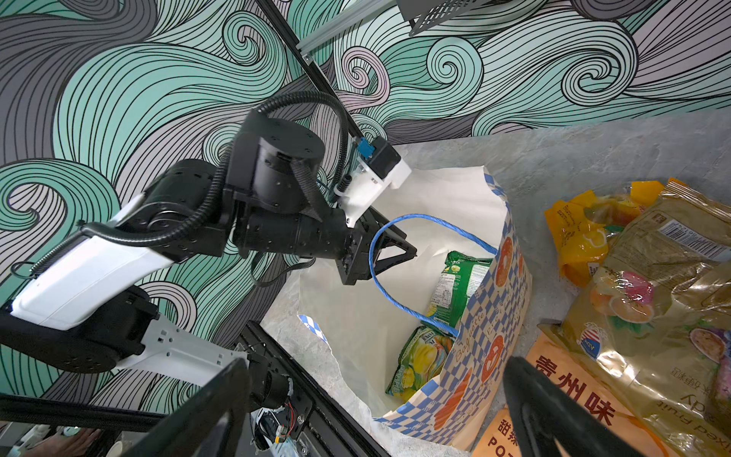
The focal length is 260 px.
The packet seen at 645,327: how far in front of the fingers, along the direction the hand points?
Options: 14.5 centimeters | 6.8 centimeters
14.5 centimeters
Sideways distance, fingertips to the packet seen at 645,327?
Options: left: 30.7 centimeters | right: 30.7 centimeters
right: 30.7 centimeters
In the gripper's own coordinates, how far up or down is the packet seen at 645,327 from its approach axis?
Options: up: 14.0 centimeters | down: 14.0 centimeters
down: 14.0 centimeters
